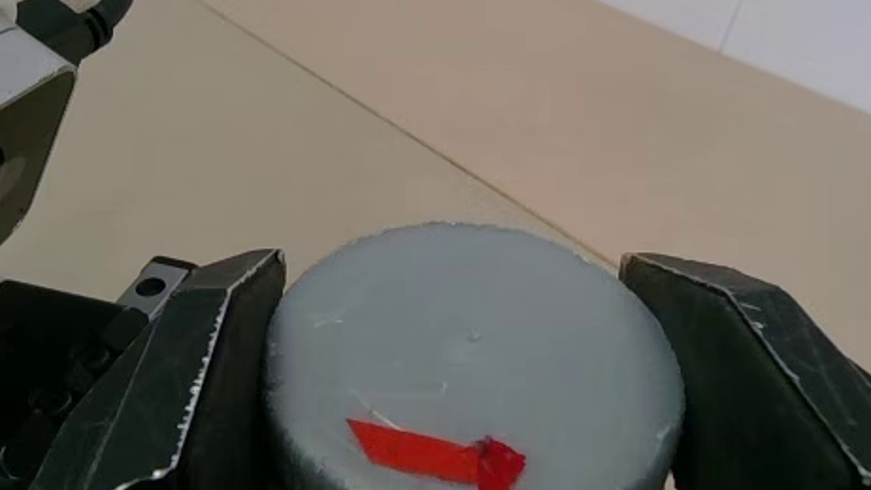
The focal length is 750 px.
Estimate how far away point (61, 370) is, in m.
0.141
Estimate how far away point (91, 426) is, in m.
0.062
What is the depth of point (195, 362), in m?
0.068
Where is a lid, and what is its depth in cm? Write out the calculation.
Position in the image: (470, 387)
Edge pixels: (267, 397), (682, 412)
Size in pixels = √((682 - 267)² + (412 - 397)²) = 415 px
True size ≈ 4.3 cm
Depth = focal length · true size / size in pixels = 750 · 4.3 / 415 = 7.8 cm
